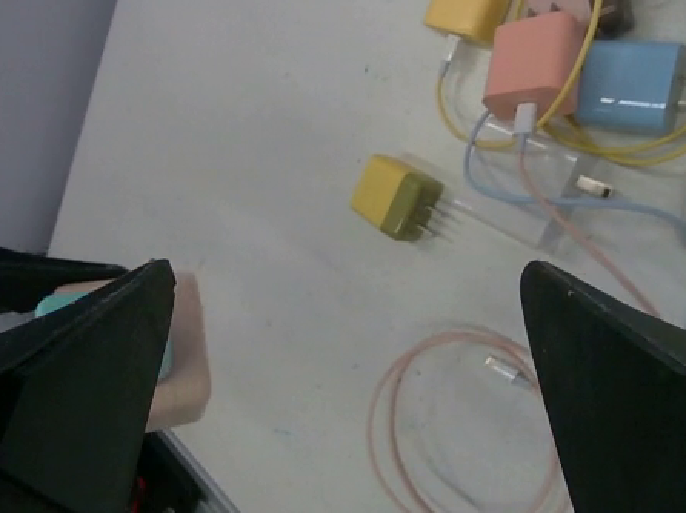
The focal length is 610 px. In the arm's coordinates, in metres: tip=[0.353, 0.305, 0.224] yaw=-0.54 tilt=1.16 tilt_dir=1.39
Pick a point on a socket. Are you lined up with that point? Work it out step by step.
Socket: at (186, 357)
Where the gripper would land if lowered straight down: (606, 286)
Offset right in the image ≈ -0.111 m
Offset up in the image ≈ -0.029 m
Image right, in the arm's axes = (cos(yaw), sin(yaw)) = (cos(-0.54), sin(-0.54)) = (0.858, -0.514)
Image up, in the arm's axes = (-sin(yaw), cos(yaw)) = (0.514, 0.858)
Move = offset right × image right + offset up × image up = -0.111 × (0.858, -0.514) + (-0.029) × (0.514, 0.858) = (-0.110, 0.032) m
New position = tip + move = (0.353, 0.305) + (-0.110, 0.032) = (0.243, 0.337) m
Length of the move = √((-0.110)² + 0.032²) = 0.115 m
Lined up (within 0.02 m)? 0.115 ≥ 0.02, so no
